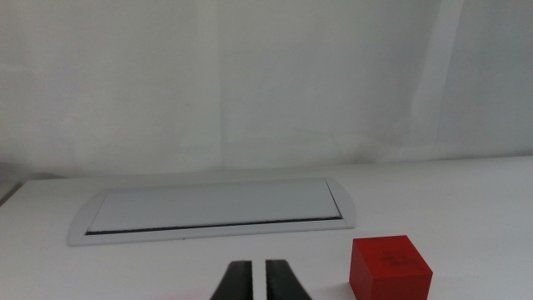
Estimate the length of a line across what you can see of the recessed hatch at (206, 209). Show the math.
Physical span ≈ 34.0 cm
Endpoints: (75, 218), (351, 200)
Span in the image = √((351 − 75)² + (218 − 200)²) = 277 px
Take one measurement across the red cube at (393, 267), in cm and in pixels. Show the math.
Physical span ≈ 6.7 cm
Endpoints: (351, 267), (429, 267)
Span in the image = 429 − 351 = 78 px
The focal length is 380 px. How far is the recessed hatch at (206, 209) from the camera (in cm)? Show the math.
Depth = focal length × physical span / span in the image = 380 × 34.0 / 277 = 46.6 cm
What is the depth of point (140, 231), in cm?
43.3
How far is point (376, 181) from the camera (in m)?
0.54
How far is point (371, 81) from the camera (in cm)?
52.3
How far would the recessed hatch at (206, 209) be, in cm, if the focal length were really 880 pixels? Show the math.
Depth = focal length × physical span / span in the image = 880 × 34.0 / 277 = 108.0 cm
